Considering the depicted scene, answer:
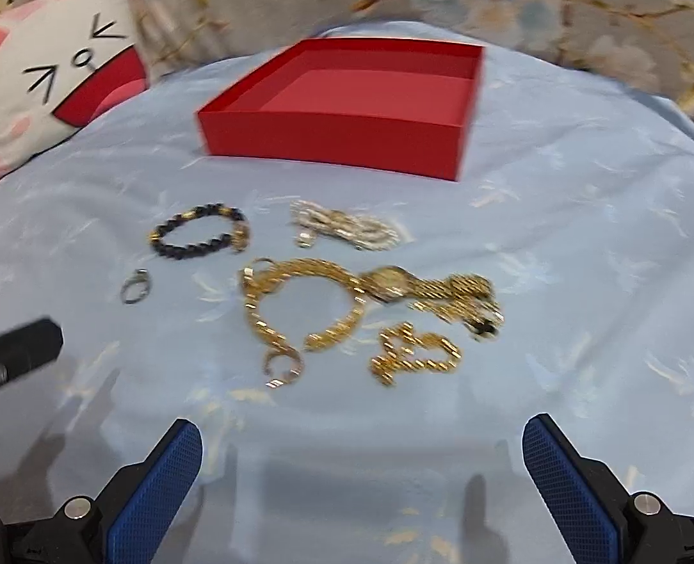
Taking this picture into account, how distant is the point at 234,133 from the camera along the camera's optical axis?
1.084 feet

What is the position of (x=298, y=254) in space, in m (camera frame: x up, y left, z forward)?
(0.017, 0.029, 0.238)

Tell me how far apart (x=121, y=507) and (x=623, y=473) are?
180mm

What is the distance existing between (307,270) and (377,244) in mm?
46

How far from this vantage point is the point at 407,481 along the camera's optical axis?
0.14 metres

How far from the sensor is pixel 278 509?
129 millimetres

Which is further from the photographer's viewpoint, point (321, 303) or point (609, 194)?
point (609, 194)

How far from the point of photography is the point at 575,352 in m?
0.17

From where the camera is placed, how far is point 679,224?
0.849 feet

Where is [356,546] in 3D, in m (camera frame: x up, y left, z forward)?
(-0.093, -0.002, 0.118)

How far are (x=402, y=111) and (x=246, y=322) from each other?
0.29m

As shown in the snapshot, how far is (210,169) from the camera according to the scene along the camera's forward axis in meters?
0.34

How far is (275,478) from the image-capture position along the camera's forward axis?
0.456 ft

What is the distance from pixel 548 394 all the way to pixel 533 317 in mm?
47

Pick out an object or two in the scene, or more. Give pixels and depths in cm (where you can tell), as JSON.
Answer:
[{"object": "small gold chain", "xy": [415, 356]}, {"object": "gold watch", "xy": [426, 286], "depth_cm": 20.8}, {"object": "silver ring", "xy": [136, 286]}, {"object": "gold chain bracelet", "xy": [296, 306]}, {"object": "empty red box", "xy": [350, 105]}, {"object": "dark bead bracelet", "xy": [198, 238]}]

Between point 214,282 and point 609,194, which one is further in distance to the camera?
point 609,194

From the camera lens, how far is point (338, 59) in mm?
477
